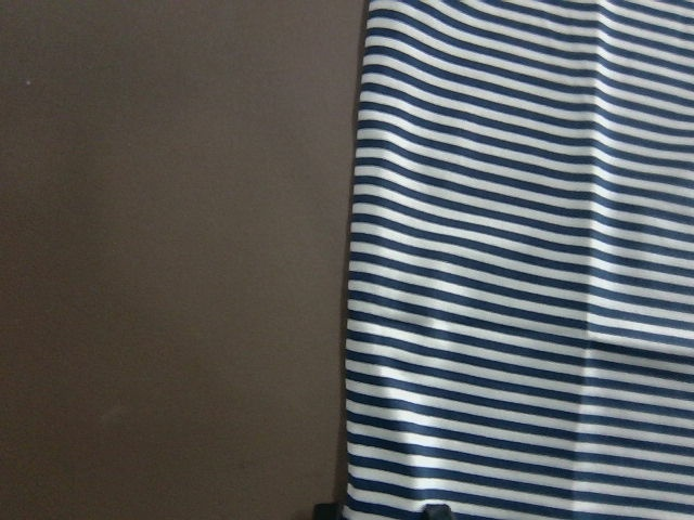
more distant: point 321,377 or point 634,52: point 634,52
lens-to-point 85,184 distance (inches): 6.3
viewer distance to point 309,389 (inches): 6.4
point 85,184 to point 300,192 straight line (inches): 2.7
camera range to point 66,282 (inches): 6.2
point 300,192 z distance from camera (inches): 6.6
